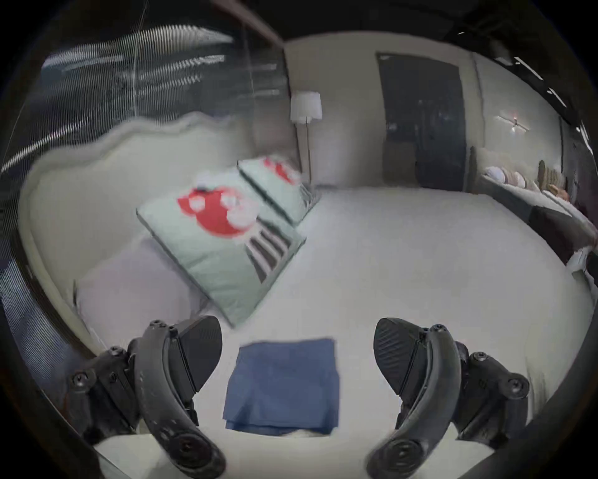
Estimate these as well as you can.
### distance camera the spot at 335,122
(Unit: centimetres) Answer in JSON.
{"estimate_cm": 222.6}

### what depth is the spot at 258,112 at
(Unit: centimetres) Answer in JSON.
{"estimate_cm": 141.3}

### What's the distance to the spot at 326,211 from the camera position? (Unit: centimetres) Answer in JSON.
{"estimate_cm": 90.8}

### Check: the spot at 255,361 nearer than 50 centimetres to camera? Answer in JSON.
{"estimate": true}

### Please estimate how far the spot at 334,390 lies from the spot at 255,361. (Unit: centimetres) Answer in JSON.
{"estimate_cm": 15.9}

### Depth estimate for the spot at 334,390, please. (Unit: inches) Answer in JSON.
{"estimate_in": 8.8}

